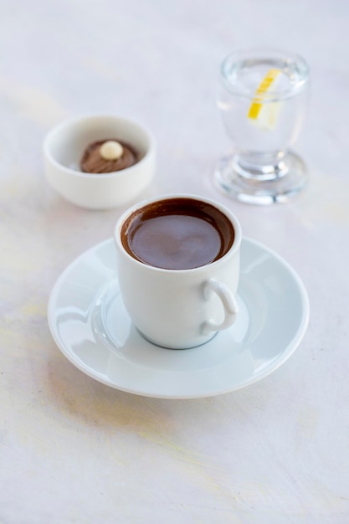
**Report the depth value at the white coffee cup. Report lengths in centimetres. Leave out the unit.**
48.5

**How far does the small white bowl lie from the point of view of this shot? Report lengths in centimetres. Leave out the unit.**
60.4

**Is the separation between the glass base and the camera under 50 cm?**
No.

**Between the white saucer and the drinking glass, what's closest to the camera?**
white saucer

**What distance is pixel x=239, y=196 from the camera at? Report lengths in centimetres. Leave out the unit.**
62.5

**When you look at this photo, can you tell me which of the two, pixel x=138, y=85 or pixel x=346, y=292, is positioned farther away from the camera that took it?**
pixel x=138, y=85

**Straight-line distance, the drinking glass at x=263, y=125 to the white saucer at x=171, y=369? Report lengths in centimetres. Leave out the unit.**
18.4

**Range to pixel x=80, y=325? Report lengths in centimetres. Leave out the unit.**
51.6

